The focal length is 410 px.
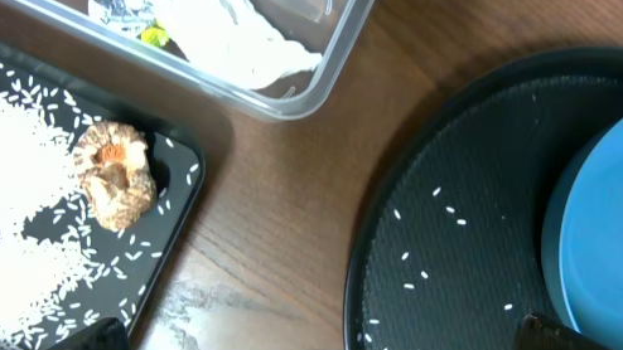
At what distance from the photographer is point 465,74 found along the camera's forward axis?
0.949 feet

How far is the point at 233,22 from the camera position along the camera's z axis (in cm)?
24.5

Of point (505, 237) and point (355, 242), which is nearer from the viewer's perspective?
point (355, 242)

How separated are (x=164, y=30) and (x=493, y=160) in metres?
0.23

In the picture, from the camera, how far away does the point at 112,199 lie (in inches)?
9.44

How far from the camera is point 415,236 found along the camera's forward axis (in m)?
0.28

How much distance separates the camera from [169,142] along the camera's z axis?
0.870ft

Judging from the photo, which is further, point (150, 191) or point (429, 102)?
point (429, 102)

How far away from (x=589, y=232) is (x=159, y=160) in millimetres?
306

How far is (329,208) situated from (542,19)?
20.8cm

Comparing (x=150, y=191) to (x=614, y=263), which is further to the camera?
(x=614, y=263)

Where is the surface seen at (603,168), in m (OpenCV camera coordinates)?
(0.213, -0.005, 0.290)

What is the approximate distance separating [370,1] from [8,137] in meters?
0.25

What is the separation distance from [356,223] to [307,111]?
83mm

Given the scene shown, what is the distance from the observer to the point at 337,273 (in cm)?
27.6

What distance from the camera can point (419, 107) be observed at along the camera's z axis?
286 mm

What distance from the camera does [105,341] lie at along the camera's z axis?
85 millimetres

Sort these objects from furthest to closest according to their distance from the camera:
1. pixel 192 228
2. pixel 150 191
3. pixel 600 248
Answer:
pixel 600 248 → pixel 192 228 → pixel 150 191

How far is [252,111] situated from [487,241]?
18.5cm

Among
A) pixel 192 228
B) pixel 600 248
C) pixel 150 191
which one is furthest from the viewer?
pixel 600 248

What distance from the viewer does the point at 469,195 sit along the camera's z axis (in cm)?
28.2

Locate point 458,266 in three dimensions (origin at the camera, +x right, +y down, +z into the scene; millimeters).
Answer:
(103, 64, 280)

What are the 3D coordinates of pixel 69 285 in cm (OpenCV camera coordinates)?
(-15.2, 7.0, 25.8)
